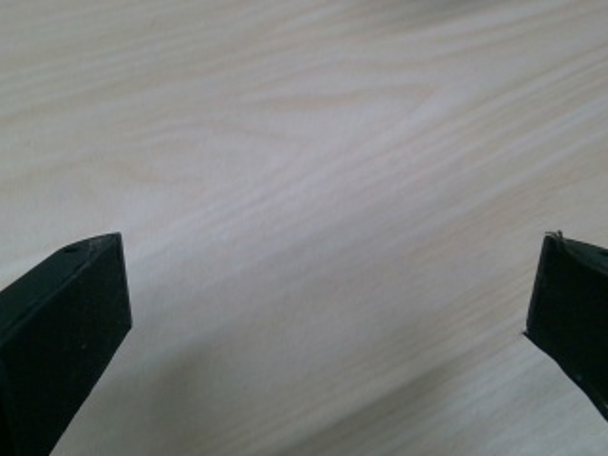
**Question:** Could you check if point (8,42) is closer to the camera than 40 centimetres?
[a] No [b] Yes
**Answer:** b

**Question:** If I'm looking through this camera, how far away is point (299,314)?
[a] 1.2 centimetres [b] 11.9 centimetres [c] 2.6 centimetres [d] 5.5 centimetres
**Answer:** b

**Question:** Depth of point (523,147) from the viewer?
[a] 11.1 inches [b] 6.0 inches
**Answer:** b

